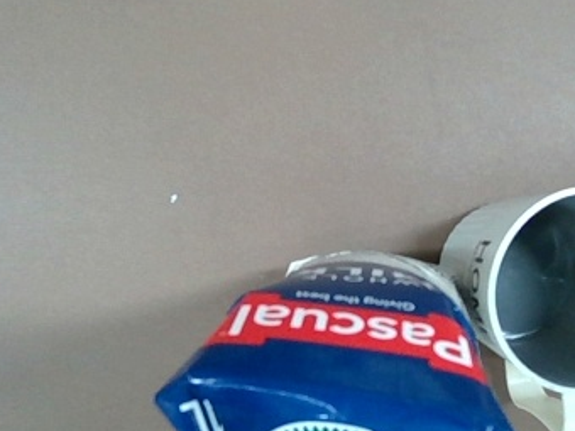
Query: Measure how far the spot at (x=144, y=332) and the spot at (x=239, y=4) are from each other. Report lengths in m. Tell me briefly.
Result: The estimated distance from the spot at (x=239, y=4) to the spot at (x=144, y=332) is 0.168 m.
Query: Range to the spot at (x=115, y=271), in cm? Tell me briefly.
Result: From the lens, the spot at (x=115, y=271) is about 33.6 cm away.
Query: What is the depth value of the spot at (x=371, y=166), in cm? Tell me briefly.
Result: Seen from the camera, the spot at (x=371, y=166) lies at a depth of 33.5 cm.
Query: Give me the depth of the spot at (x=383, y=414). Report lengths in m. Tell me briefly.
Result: The depth of the spot at (x=383, y=414) is 0.114 m.
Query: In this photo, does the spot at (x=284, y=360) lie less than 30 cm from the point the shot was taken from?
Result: Yes.
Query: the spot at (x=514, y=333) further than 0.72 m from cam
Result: No.
